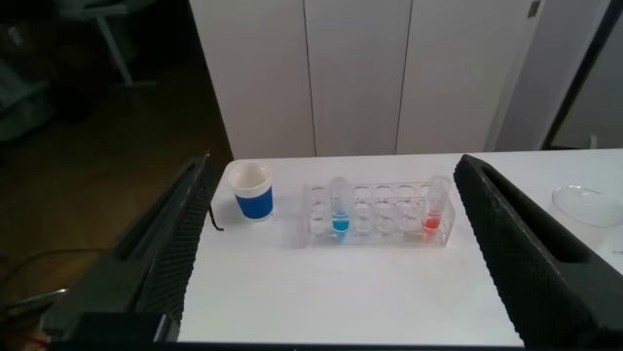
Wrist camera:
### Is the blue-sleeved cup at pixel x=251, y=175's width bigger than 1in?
Yes.

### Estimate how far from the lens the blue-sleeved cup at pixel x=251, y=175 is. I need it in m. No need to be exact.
0.57m.

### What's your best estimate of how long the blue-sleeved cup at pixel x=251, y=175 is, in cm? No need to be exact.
close to 11cm

